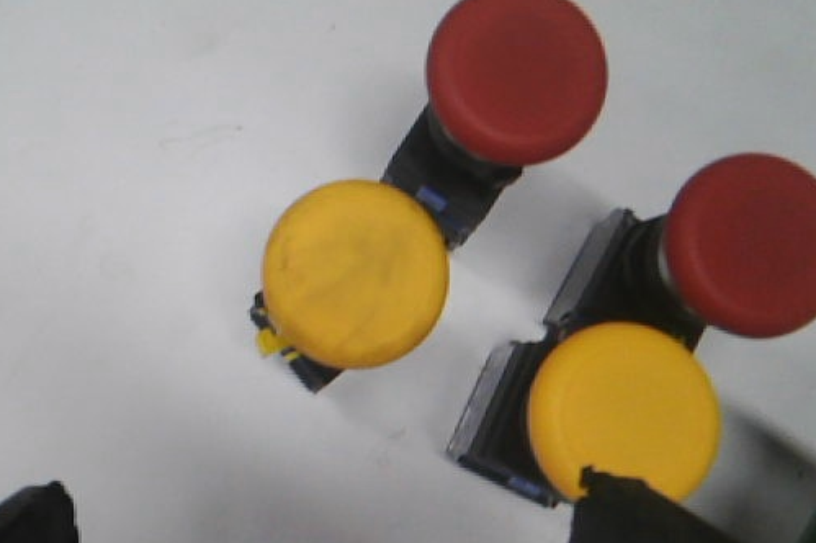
What's the minimum gripper opening that fits around the yellow button near column 357, row 262 in inches? 1.5
